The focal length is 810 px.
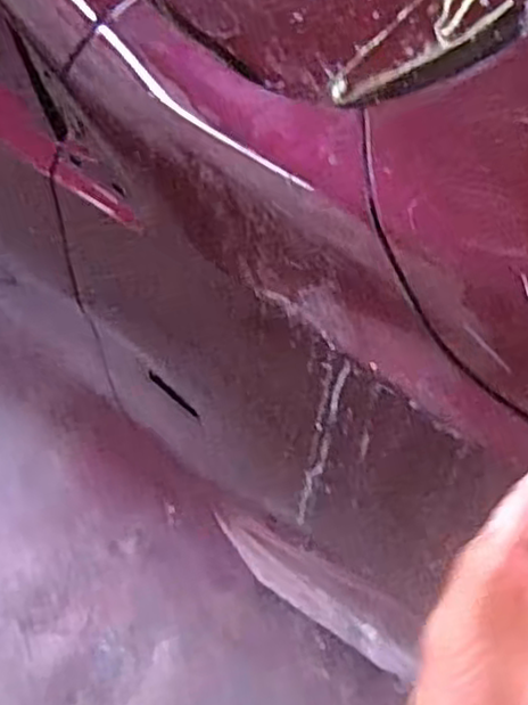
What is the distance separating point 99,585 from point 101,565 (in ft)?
0.111

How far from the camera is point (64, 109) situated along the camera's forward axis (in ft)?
2.166

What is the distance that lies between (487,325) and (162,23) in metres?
0.313

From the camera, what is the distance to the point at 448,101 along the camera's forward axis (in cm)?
58.1

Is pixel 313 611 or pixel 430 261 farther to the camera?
pixel 313 611

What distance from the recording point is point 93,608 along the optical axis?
1437mm

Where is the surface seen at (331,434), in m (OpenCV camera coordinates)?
(0.059, 0.067, 0.678)

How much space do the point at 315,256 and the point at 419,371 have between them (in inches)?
4.53

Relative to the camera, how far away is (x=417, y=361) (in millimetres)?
591

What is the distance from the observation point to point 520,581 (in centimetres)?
40.5

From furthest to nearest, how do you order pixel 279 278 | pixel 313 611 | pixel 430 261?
1. pixel 313 611
2. pixel 279 278
3. pixel 430 261

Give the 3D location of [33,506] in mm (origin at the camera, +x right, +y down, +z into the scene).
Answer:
(-394, 264, 1527)

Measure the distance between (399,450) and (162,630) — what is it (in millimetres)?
900

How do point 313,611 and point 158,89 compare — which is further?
point 313,611

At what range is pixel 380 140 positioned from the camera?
0.565 metres

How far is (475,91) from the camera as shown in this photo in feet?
1.925

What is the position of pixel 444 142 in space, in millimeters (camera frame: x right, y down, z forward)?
(133, -154, 570)

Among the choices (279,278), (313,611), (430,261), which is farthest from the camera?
(313,611)

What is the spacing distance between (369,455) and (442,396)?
9.7 centimetres

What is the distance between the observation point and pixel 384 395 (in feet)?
2.034

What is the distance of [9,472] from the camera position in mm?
1557

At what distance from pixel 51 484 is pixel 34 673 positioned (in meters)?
0.310
